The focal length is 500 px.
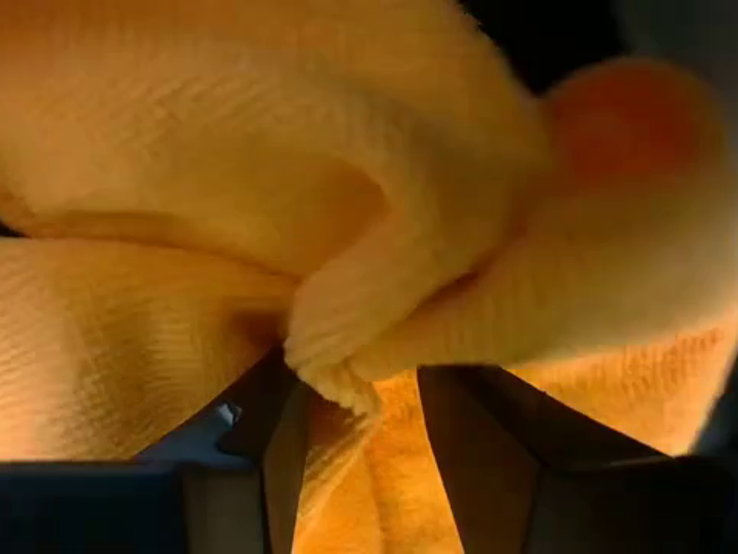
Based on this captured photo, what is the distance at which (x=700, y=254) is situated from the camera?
0.091m

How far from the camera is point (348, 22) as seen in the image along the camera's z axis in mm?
77

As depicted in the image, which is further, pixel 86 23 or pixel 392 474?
pixel 392 474

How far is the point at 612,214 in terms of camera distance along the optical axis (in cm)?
8.7

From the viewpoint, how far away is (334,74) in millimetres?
77

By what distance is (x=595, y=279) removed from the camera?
0.280ft

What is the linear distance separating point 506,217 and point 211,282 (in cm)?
5.4

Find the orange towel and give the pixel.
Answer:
(334, 357)

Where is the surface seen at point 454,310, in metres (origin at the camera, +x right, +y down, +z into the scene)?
(0.014, 0.006, 0.086)

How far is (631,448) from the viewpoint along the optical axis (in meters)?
0.064

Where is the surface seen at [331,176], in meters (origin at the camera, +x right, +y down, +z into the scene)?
(-0.006, -0.017, 0.083)

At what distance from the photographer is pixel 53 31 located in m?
0.072

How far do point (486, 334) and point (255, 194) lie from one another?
46 mm

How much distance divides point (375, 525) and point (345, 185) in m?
0.086

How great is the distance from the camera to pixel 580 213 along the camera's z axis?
88 mm

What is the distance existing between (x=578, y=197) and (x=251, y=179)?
0.184 ft

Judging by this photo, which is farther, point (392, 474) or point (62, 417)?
point (392, 474)
